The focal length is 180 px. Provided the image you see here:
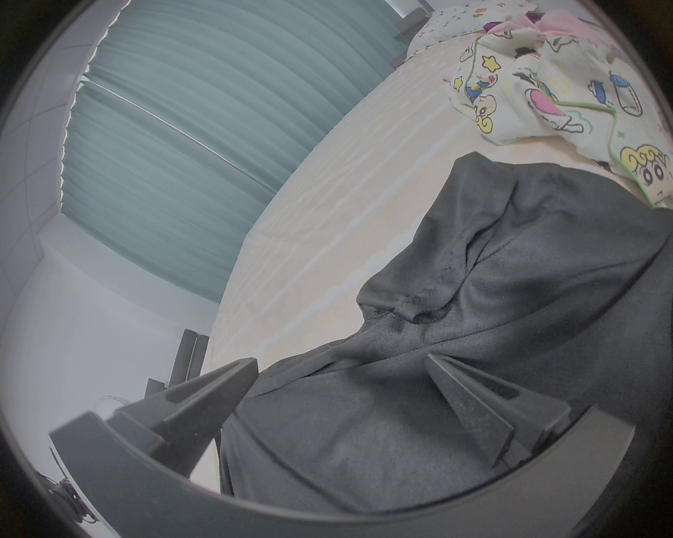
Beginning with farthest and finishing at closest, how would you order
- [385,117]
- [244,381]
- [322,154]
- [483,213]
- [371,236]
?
[322,154] → [385,117] → [371,236] → [483,213] → [244,381]

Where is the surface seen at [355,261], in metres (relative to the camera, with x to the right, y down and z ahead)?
(0.020, -0.008, 0.190)

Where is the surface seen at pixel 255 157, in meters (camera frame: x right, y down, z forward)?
(-0.597, -0.831, 1.153)

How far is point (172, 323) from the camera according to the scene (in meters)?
1.531

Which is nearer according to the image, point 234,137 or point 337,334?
point 337,334

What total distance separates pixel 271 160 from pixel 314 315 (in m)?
1.397

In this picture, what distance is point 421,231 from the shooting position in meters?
0.130

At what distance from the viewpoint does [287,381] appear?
0.164 m

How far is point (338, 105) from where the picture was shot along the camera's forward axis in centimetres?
100.1

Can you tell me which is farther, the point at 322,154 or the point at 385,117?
the point at 322,154

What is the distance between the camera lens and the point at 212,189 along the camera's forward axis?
4.029 ft

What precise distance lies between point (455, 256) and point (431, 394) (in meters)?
0.080

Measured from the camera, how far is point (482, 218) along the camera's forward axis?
9.3cm

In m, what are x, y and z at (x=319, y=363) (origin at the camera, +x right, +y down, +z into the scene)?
(-0.014, 0.079, 0.144)

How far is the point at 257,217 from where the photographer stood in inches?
58.06

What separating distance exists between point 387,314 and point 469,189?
109 millimetres

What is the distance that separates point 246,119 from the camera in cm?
95.6

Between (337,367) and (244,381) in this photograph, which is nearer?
(244,381)

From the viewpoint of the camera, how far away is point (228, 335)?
43.6 centimetres

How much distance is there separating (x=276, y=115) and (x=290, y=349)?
1443 millimetres

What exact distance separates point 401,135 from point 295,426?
40.4 cm

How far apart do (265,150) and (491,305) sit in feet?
4.949

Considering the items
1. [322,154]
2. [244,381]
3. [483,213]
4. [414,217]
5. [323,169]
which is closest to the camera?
[244,381]
